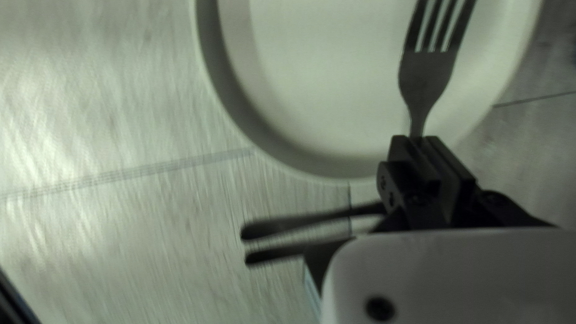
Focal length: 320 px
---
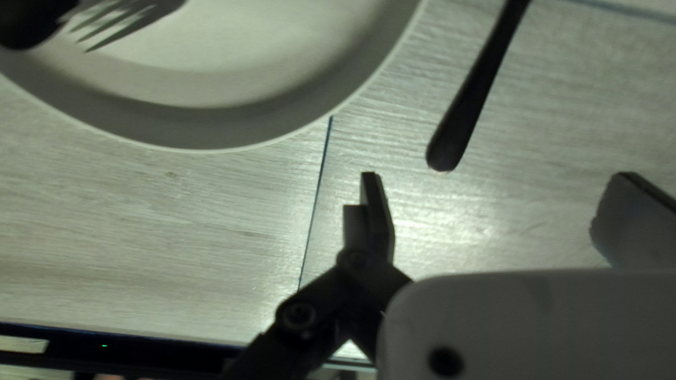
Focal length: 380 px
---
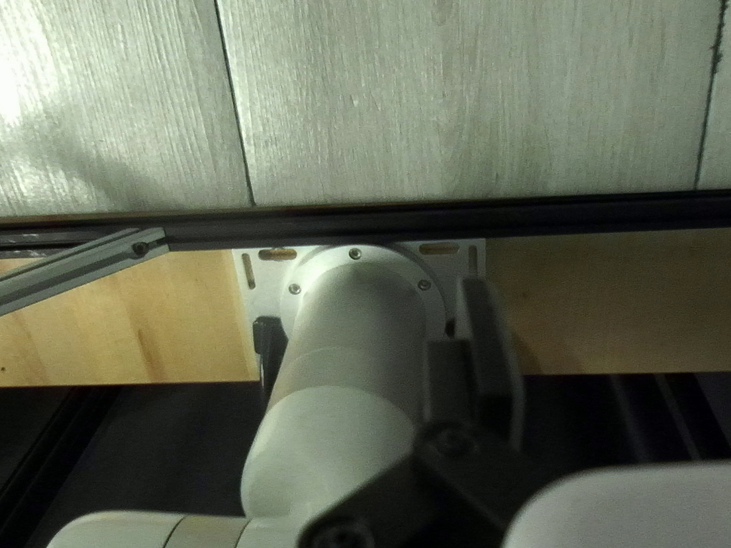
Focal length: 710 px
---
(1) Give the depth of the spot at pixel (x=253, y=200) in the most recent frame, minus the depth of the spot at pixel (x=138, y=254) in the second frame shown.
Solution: 23.0cm
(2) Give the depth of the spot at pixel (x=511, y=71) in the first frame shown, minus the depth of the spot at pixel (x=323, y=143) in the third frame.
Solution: -22.0cm
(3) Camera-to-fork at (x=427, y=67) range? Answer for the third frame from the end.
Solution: 13.3cm
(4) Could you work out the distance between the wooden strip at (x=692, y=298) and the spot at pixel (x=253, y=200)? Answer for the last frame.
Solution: 32.8cm
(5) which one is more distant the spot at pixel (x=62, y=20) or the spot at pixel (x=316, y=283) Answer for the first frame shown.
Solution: The spot at pixel (x=62, y=20)
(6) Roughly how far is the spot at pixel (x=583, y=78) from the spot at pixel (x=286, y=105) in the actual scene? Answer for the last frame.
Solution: 19.1cm
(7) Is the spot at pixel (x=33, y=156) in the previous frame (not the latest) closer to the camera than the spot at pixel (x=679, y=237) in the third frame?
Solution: Yes
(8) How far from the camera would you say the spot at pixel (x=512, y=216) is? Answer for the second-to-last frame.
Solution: 27.2cm
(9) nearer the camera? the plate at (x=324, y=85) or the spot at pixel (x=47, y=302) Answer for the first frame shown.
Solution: The plate at (x=324, y=85)
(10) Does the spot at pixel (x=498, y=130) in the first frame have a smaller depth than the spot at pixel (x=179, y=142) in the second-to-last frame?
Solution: No
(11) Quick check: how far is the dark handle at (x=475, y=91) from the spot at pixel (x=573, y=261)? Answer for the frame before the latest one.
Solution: 17.4cm
